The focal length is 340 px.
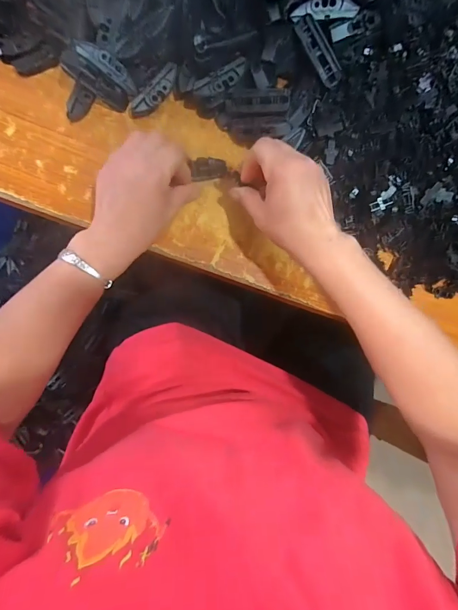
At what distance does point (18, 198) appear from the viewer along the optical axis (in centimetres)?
36.4

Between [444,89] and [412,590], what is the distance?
1.498 ft

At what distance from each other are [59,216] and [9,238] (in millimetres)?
458

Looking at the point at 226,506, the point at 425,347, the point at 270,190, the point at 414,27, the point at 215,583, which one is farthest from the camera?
the point at 414,27

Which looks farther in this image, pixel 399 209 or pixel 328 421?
pixel 328 421

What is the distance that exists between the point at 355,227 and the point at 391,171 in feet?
0.23

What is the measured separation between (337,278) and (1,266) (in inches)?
27.73

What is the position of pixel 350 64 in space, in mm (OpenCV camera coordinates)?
(134, -267, 378)

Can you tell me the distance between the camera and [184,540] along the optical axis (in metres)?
0.20

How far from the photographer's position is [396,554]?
212 millimetres

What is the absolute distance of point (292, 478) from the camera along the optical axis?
0.26 meters

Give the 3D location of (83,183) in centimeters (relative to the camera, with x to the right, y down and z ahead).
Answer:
(-16.3, -13.6, 38.1)

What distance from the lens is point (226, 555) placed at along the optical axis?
196 mm

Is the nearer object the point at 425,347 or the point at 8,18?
the point at 425,347

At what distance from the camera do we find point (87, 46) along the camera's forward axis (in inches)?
13.79

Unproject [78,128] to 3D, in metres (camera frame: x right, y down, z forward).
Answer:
(-0.170, -0.200, 0.384)

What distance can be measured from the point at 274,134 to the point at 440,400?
309mm

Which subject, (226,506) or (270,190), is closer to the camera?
(226,506)

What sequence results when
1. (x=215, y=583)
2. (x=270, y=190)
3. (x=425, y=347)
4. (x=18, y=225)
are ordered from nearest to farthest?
(x=215, y=583)
(x=425, y=347)
(x=270, y=190)
(x=18, y=225)

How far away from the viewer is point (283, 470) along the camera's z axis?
0.871ft

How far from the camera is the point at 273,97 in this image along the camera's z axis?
1.206ft

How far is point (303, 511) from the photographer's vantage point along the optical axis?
23.4 cm

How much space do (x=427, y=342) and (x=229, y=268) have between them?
21.1 cm
